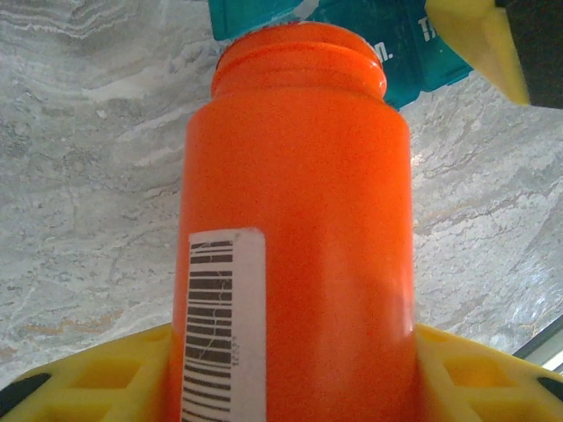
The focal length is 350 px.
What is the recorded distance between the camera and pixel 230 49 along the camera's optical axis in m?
0.07

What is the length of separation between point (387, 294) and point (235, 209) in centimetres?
3.2

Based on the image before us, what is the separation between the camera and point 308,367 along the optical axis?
5.6 cm

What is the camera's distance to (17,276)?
119mm

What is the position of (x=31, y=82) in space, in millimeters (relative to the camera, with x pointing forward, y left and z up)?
(106, 79, 40)

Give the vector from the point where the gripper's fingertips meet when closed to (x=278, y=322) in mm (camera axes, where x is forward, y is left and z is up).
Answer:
(-36, 3, 17)

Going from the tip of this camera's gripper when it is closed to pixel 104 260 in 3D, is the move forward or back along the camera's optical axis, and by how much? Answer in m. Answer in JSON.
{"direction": "forward", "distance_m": 0.033}

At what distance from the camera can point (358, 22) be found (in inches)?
4.46

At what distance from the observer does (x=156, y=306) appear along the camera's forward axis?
13.6 centimetres

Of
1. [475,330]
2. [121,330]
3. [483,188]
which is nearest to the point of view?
[121,330]

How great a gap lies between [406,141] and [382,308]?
0.04 metres

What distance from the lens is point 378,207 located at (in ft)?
0.21

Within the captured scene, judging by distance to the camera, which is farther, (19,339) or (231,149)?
(19,339)

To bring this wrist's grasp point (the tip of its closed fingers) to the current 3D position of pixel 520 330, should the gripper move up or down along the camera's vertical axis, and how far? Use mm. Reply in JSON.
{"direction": "down", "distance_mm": 34}

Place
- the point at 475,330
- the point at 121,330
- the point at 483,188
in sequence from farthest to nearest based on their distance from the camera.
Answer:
1. the point at 475,330
2. the point at 483,188
3. the point at 121,330

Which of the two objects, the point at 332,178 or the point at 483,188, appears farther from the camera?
the point at 483,188

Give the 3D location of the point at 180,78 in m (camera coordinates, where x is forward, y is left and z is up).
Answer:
(0.116, 0.036, 0.045)

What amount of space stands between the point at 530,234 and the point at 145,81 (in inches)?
7.65

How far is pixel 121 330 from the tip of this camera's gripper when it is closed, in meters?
0.08

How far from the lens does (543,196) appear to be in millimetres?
174

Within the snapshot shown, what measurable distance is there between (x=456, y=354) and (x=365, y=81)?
0.204 ft

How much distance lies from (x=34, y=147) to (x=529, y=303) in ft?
0.81

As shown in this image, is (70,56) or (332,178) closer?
(332,178)

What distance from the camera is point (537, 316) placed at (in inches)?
7.80

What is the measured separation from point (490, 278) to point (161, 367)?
0.17 m

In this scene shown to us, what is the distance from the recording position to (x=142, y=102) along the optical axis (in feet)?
0.38

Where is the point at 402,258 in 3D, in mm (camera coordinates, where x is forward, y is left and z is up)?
(67, -23, -9)
